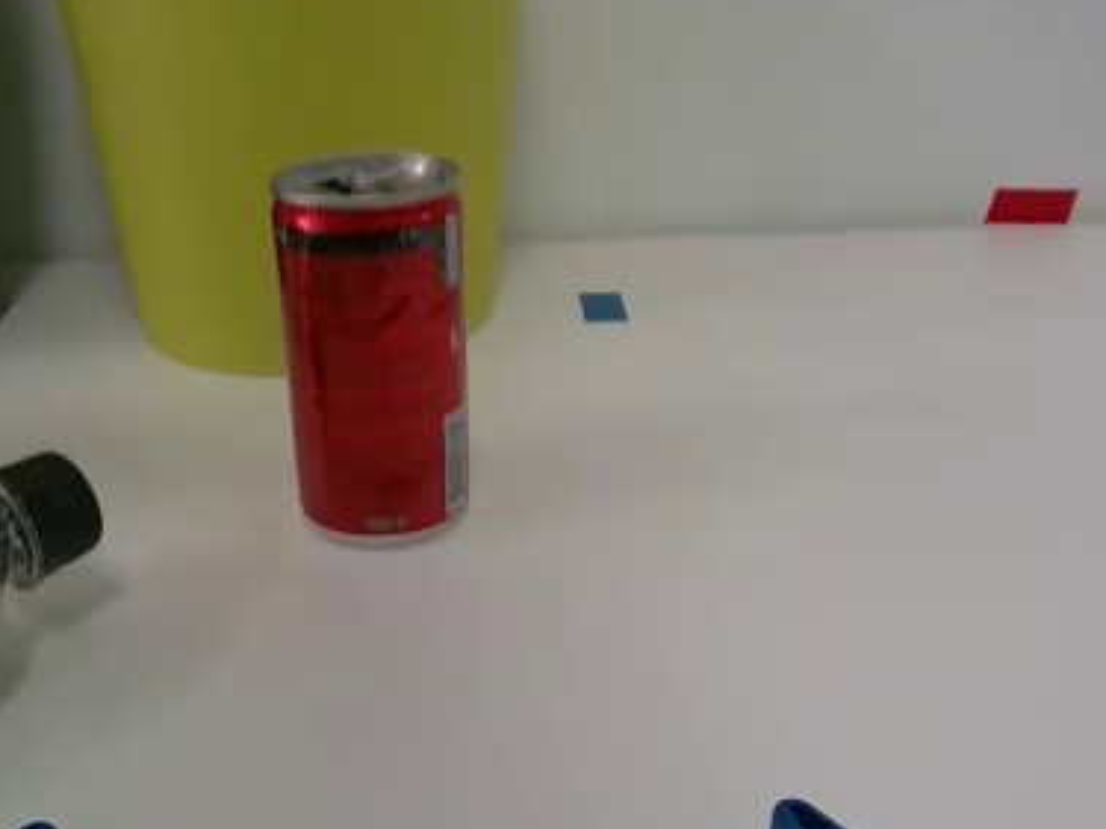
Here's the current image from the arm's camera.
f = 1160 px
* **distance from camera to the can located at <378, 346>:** 30.8 cm.
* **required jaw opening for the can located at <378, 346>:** 4.9 cm.
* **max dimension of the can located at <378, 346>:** 10.9 cm.
